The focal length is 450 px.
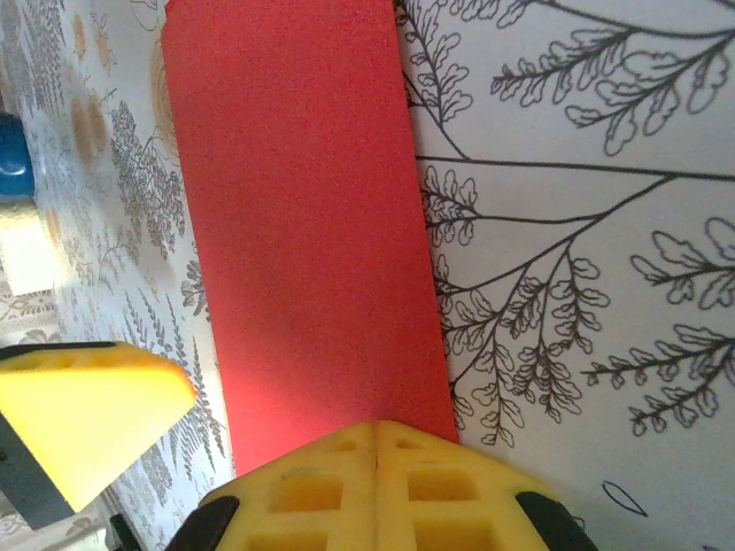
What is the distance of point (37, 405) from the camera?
14.3 cm

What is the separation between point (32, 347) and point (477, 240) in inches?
6.55

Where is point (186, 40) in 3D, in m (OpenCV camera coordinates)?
(-0.053, -0.067, 0.127)

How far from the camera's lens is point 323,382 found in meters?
0.11

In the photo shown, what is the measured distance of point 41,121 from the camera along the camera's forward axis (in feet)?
1.10

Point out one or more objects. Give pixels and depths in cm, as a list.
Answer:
- red strip (300, 207): 10.0 cm

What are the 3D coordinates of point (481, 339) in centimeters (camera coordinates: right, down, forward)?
(1.8, 1.0, 7.2)

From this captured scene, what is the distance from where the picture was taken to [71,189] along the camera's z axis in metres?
0.30

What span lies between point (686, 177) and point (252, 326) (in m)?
0.11

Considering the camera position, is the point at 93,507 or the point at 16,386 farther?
the point at 93,507

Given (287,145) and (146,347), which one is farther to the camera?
(146,347)

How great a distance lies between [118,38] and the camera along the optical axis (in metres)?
0.17

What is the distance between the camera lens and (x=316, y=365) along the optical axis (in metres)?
0.11

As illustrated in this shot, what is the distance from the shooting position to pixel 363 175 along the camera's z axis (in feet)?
0.27

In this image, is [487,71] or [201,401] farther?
[201,401]

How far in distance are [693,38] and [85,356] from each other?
176 millimetres

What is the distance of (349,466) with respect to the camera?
7.2 cm

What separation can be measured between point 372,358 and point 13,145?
47.8cm
